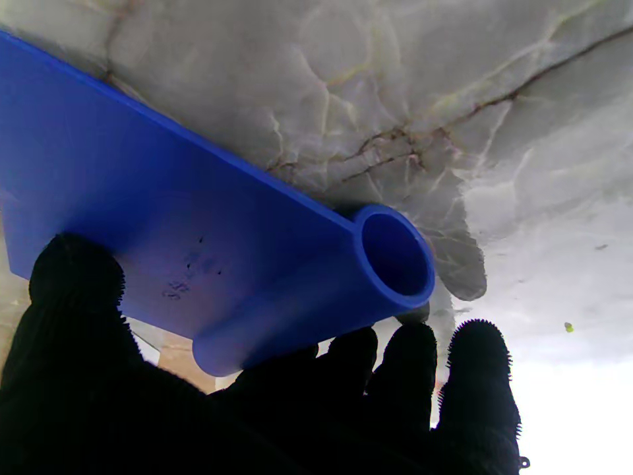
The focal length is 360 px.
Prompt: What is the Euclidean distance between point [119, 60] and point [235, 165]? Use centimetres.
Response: 2.6

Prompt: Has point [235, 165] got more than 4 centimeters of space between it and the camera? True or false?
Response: True

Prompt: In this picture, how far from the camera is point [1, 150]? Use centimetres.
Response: 6.6

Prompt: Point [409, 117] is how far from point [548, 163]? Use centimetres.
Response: 3.5

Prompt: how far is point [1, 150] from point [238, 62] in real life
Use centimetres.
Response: 5.1

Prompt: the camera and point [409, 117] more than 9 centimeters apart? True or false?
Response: False

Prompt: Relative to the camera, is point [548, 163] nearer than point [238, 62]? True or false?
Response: False

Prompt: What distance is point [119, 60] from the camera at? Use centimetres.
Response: 5.8

